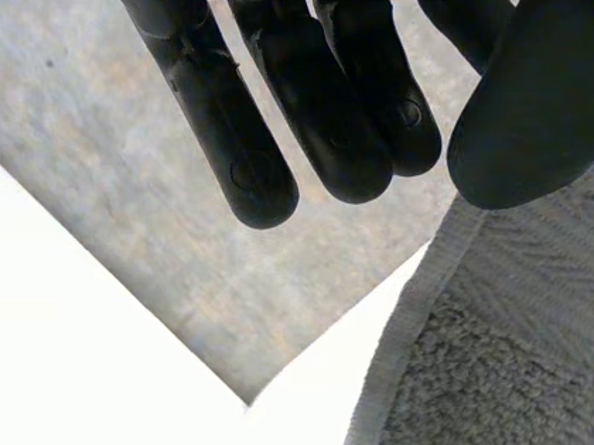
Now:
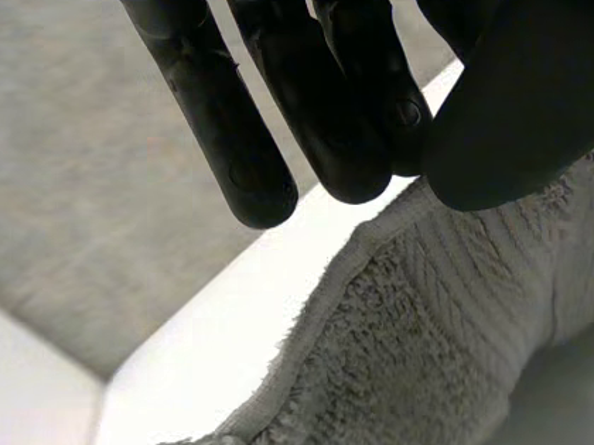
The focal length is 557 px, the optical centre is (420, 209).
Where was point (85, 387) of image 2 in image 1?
[231, 406]
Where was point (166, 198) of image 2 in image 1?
[312, 228]
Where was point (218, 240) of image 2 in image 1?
[358, 272]
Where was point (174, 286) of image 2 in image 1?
[315, 314]
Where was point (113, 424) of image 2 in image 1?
out of view
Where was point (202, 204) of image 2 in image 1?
[345, 235]
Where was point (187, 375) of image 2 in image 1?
[324, 402]
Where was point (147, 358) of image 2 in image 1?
[288, 383]
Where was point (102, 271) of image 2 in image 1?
[252, 296]
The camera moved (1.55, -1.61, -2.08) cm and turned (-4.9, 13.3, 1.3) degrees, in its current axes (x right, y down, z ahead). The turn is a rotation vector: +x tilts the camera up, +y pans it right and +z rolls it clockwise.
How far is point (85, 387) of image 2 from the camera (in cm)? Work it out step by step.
In image 1: (231, 406)
Lens distortion: small
Without the rotation = (231, 406) rotated by (4.9, -13.3, -1.3) degrees = (84, 379)
Shift in y = 379 − 387 = -8 px, too small to triangulate
Estimated depth ≈ 65.7 cm
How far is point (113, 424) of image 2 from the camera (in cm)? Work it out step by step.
In image 1: out of view, so can't triangulate
Estimated depth ≈ 58.4 cm
